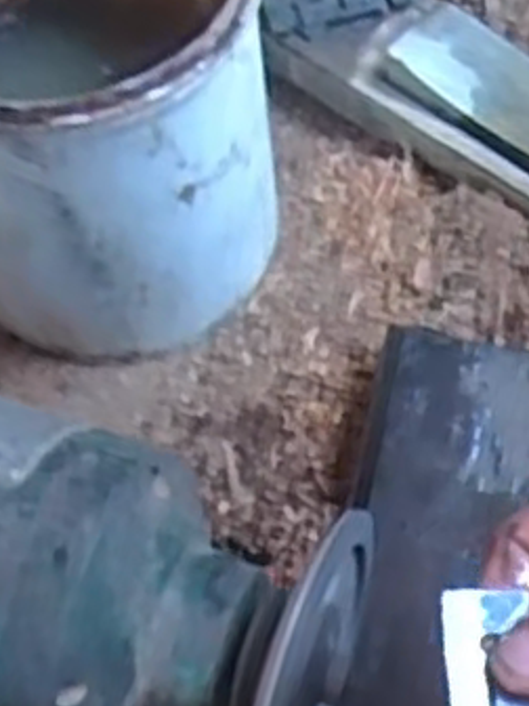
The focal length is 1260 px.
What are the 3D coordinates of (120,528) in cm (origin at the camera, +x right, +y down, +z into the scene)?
(-4.9, 6.0, 43.1)

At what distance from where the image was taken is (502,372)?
0.61 metres

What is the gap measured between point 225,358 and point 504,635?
36.8 cm

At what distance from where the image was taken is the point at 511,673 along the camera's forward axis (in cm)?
32.1

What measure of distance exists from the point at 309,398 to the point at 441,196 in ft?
0.45

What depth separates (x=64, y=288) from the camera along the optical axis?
2.059 feet

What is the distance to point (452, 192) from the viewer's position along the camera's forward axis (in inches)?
27.58

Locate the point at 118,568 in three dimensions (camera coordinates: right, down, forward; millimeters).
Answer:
(-49, 73, 428)

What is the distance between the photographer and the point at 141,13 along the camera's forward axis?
27.55 inches

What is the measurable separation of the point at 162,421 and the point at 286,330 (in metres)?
0.08

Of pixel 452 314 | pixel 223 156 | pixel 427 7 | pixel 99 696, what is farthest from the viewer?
pixel 427 7

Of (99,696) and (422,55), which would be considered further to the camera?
(422,55)

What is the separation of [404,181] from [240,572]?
1.066 ft

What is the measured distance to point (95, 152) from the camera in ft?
1.82

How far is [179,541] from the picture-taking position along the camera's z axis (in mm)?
454

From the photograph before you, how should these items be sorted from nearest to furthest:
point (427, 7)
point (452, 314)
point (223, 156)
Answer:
1. point (223, 156)
2. point (452, 314)
3. point (427, 7)

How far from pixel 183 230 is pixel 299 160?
0.517 feet

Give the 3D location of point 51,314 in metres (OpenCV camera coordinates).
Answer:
(-0.105, -0.018, 0.656)

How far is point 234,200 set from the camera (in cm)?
63.3

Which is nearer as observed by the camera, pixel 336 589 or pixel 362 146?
pixel 336 589

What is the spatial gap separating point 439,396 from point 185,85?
0.592 ft

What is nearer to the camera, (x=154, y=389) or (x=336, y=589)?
(x=336, y=589)

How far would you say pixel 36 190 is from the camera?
57.2 cm
